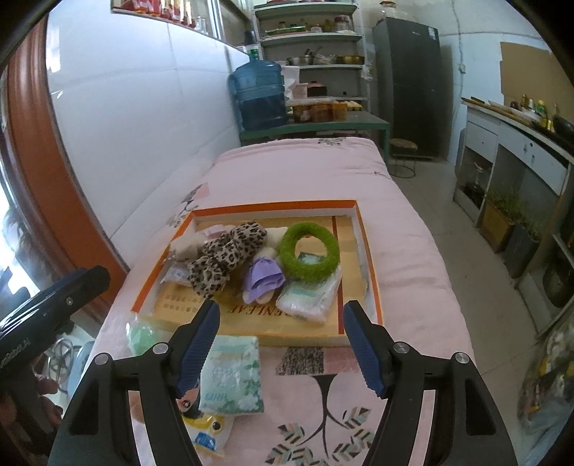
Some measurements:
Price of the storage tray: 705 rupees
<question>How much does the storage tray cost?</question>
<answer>705 rupees</answer>
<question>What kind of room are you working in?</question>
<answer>A kitchen or similar workroom.</answer>
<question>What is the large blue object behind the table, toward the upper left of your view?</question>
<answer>It is a big translucent blue water bottle.</answer>
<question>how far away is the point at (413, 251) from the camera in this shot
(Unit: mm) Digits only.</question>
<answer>286</answer>
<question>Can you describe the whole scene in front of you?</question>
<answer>Your two dark gripper fingers reach over a table covered with a pale pink patterned cloth. A shallow tray holds several soft-looking items, including a green ring and a leopard-print piece, and some packs lie on the cloth near you. Behind the table are shelves, a counter along the right side and a tall dark cabinet or fridge.</answer>
